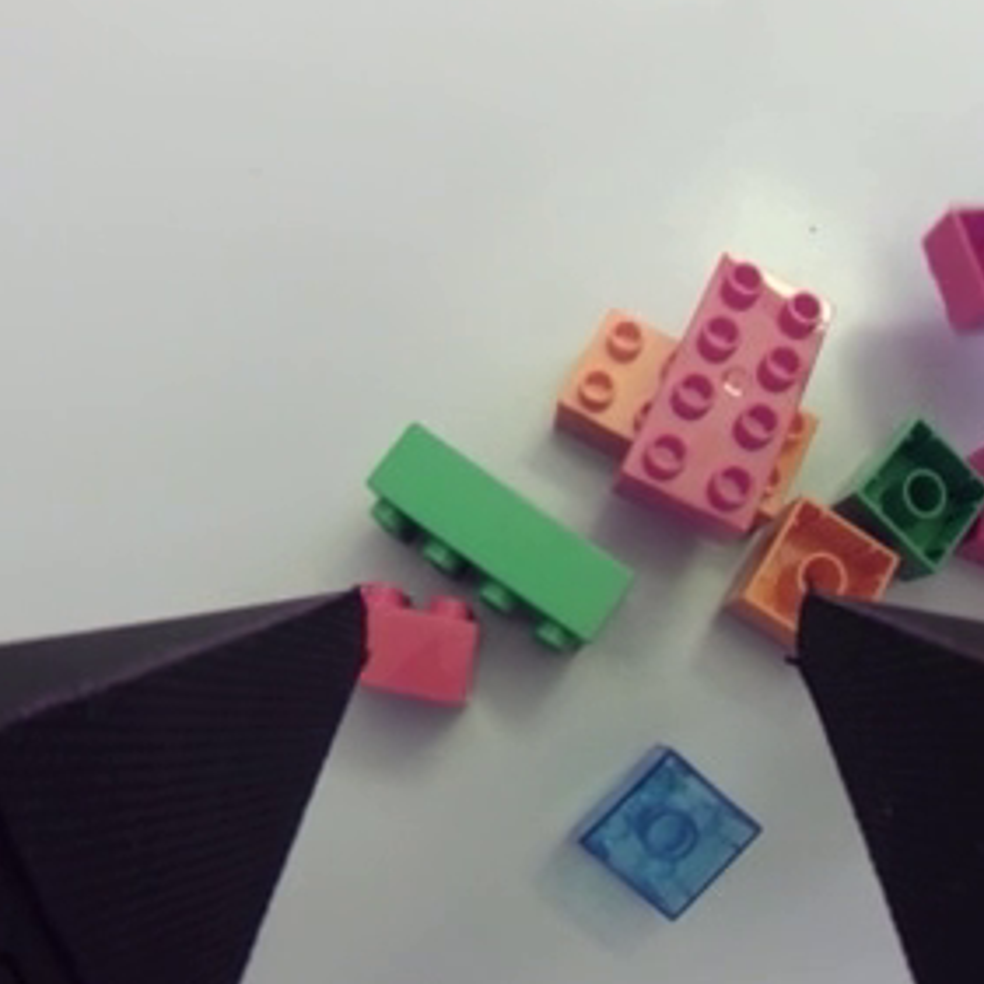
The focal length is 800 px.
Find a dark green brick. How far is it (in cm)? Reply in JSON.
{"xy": [915, 488], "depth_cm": 20.2}
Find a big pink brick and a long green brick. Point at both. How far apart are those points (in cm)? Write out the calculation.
Big pink brick: at (726, 390), depth ≈ 18.0 cm
Long green brick: at (499, 534), depth ≈ 17.6 cm
Offset across the image ≈ 6.1 cm
Depth offset = 18.0 − 17.6 = 0.4 cm
Distance = √(offset across the image² + depth offset²) = √(6.1² + 0.4²) = 6.1 cm
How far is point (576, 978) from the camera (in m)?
0.168
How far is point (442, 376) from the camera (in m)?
0.221
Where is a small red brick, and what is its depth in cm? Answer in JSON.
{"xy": [411, 646], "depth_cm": 16.7}
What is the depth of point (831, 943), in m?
0.173
